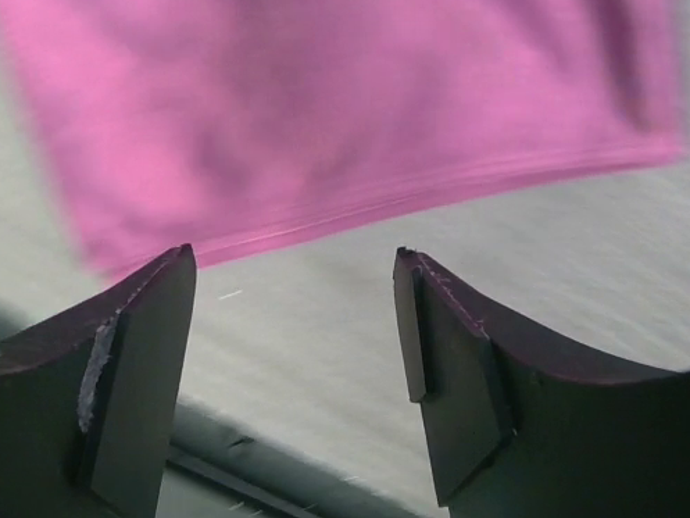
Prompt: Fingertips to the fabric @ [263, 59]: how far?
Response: 93 mm.

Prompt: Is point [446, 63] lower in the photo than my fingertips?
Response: No.

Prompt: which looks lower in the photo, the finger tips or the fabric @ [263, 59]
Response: The finger tips.

